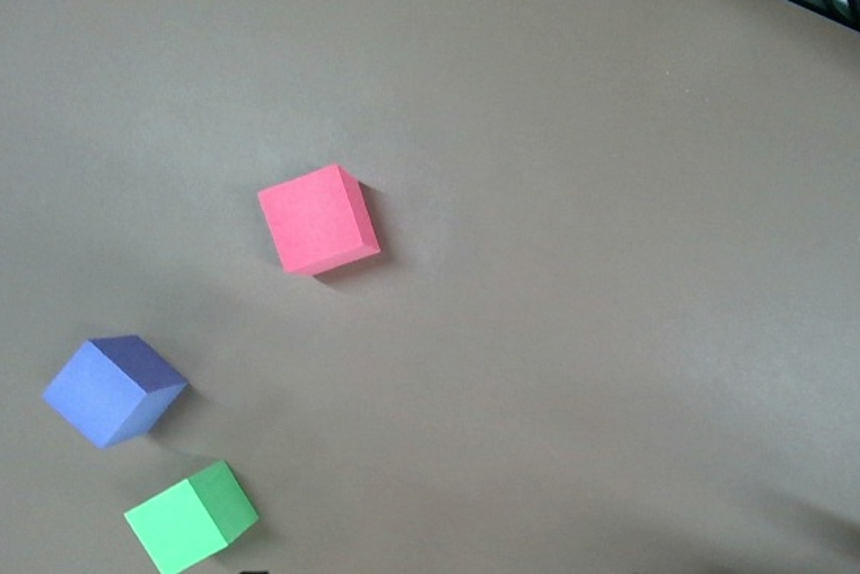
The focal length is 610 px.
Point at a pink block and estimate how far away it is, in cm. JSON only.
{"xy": [318, 214], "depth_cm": 43.1}
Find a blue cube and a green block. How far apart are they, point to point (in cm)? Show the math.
Blue cube: pixel (115, 387), depth ≈ 45.1 cm
Green block: pixel (198, 515), depth ≈ 46.1 cm
Offset in the image plane ≈ 11.3 cm
Depth offset = 46.1 - 45.1 = 1.0 cm
Total distance = √(offset in the image plane² + depth offset²) = √(11.3² + 1.0²) = 11.3 cm
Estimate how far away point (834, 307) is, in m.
0.487
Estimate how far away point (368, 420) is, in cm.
50.9
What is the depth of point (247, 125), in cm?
48.2
